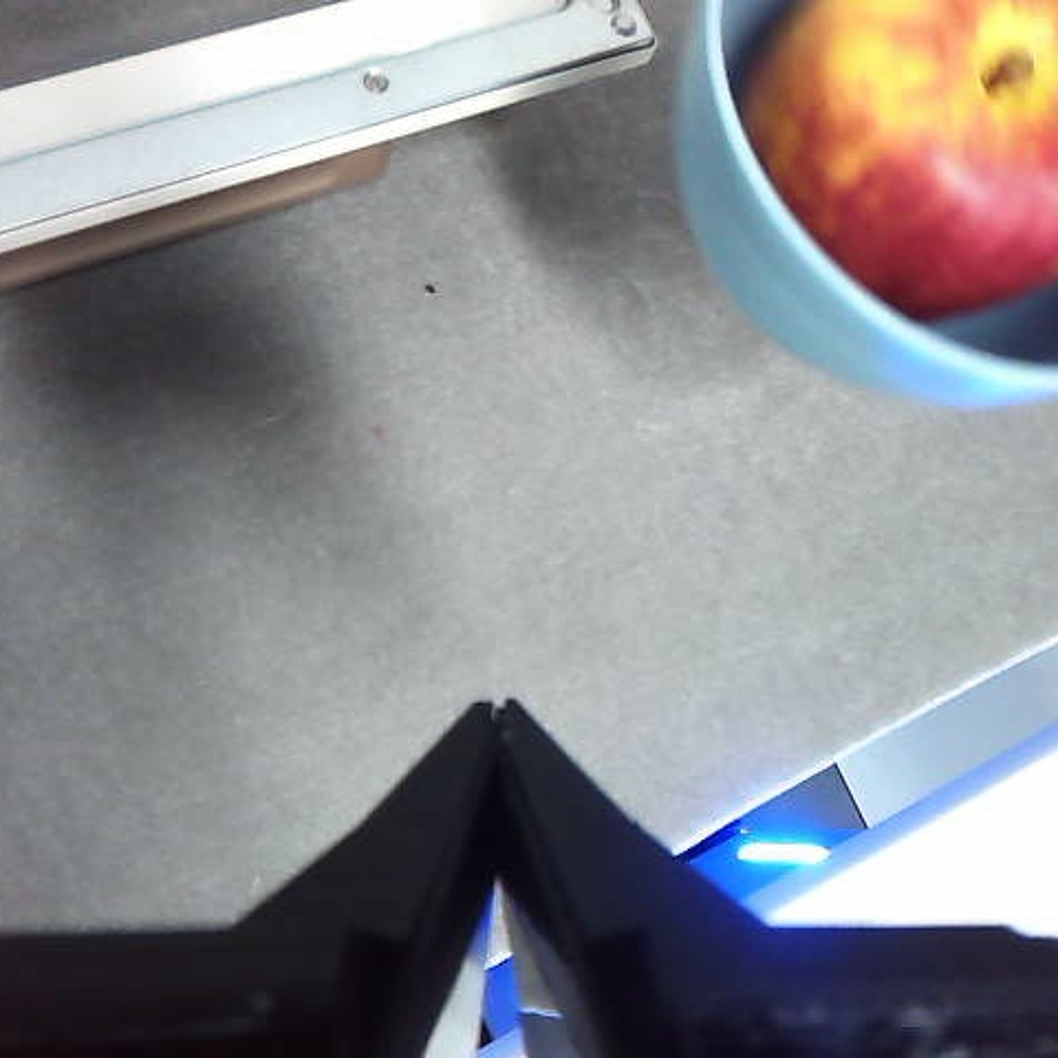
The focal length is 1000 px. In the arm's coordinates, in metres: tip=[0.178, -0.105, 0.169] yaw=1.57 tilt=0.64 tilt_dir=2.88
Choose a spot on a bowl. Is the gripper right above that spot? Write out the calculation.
Bowl: pixel (832, 320)
Going straight down, the gripper lands at: (389, 786)
Offset right in the image ≈ 0.090 m
Offset up in the image ≈ 0.102 m
Image right, in the arm's axes = (cos(yaw), sin(yaw)) = (cos(1.57), sin(1.57)) = (0.001, 1.000)
Image up, in the arm's axes = (-sin(yaw), cos(yaw)) = (-1.000, 0.001)
Move = offset right * image right + offset up * image up = 0.090 * (0.001, 1.000) + 0.102 * (-1.000, 0.001) = (-0.102, 0.090) m
Target = tip + move = (0.178, -0.105) + (-0.102, 0.090) = (0.076, -0.015) m
Length of the move = sqrt((-0.102)^2 + 0.090^2) = 0.136 m
Lined up (within 0.02 m)? 0.136 >= 0.02, so no
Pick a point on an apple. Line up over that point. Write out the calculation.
Apple: pixel (953, 144)
Going straight down, the gripper lands at: (389, 786)
Offset right in the image ≈ 0.112 m
Offset up in the image ≈ 0.137 m
Image right, in the arm's axes = (cos(yaw), sin(yaw)) = (cos(1.57), sin(1.57)) = (0.001, 1.000)
Image up, in the arm's axes = (-sin(yaw), cos(yaw)) = (-1.000, 0.001)
Move = offset right * image right + offset up * image up = 0.112 * (0.001, 1.000) + 0.137 * (-1.000, 0.001) = (-0.137, 0.112) m
Target = tip + move = (0.178, -0.105) + (-0.137, 0.112) = (0.041, 0.007) m
Length of the move = sqrt((-0.137)^2 + 0.112^2) = 0.177 m
Already lined up (within 0.02 m)? 0.177 >= 0.02, so no
